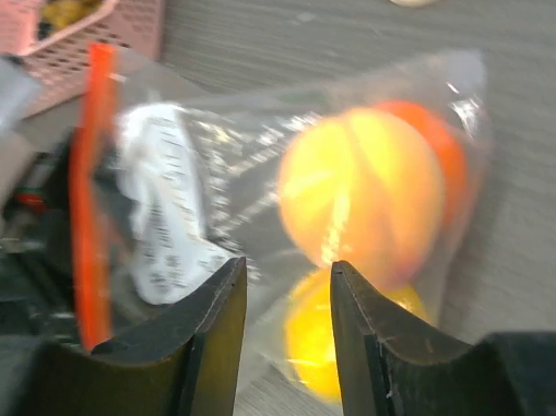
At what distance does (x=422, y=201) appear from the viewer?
19.9 cm

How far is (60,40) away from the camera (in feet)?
1.477

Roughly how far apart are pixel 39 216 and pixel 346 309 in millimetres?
159

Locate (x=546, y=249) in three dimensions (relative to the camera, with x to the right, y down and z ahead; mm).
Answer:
(162, 25, 251)

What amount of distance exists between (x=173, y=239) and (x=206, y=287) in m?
0.109

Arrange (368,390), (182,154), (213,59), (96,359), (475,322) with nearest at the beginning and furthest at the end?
1. (96,359)
2. (368,390)
3. (182,154)
4. (475,322)
5. (213,59)

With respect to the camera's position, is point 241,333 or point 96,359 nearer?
point 96,359

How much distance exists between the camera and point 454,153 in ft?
0.775

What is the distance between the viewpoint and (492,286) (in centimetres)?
25.7

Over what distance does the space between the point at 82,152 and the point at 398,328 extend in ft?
0.632

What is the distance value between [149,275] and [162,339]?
0.480 ft

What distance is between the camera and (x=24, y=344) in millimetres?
36

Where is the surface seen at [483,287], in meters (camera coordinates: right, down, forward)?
(0.127, 0.049, 0.259)

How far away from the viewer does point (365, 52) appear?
36.6 cm

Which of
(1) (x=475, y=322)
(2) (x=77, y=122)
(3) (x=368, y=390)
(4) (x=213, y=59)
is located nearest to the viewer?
(3) (x=368, y=390)

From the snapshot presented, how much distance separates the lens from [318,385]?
8.55 inches

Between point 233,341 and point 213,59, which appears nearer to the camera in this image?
point 233,341

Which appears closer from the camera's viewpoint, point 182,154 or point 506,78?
point 182,154

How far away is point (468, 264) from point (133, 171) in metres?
0.208

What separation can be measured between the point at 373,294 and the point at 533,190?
0.214 m

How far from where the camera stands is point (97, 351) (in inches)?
2.90

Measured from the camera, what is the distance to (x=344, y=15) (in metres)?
0.392

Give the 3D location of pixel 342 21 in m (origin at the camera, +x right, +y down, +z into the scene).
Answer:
(0.059, -0.170, 0.391)
